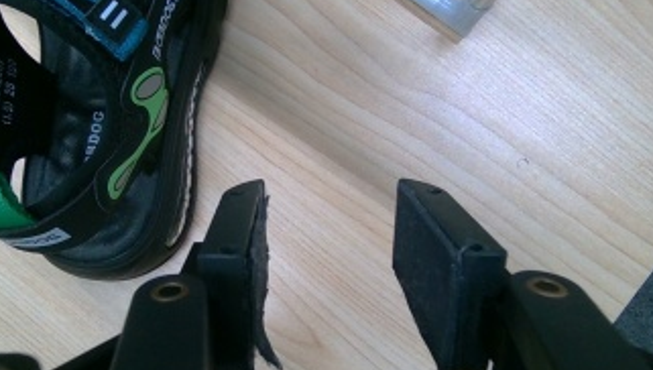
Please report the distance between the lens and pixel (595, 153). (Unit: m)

0.22 m

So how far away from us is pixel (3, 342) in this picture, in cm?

20 cm

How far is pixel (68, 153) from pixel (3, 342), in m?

0.10 m

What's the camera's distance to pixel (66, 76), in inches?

7 in

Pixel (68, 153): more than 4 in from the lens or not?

yes

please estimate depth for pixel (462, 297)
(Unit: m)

0.07 m

